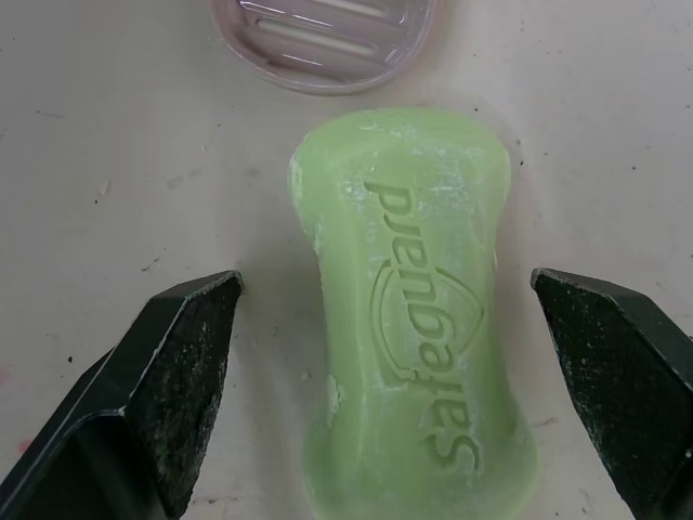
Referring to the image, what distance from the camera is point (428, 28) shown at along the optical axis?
111 millimetres

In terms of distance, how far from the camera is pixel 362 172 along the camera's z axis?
83mm

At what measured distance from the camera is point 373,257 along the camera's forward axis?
0.262 feet

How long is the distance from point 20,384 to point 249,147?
0.246ft

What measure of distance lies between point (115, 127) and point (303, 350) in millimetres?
71

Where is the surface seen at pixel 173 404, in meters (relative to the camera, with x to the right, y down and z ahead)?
(-0.027, 0.023, 0.065)

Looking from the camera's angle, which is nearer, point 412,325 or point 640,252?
point 412,325

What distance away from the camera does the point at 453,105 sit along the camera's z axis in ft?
0.360

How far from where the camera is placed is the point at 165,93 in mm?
104

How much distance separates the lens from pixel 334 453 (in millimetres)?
79

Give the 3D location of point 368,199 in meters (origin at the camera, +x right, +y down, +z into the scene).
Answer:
(0.004, -0.012, 0.082)

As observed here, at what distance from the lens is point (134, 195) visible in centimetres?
10.1

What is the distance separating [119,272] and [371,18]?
0.090m

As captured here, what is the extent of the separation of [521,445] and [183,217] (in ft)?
0.290

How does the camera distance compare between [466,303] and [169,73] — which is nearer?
[466,303]

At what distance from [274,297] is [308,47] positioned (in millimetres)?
64

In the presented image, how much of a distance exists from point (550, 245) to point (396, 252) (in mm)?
50

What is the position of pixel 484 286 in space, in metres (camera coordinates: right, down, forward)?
(0.026, 0.005, 0.081)

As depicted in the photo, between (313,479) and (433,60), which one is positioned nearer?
(313,479)

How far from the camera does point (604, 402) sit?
7.5 centimetres

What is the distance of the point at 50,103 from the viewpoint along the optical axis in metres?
0.101
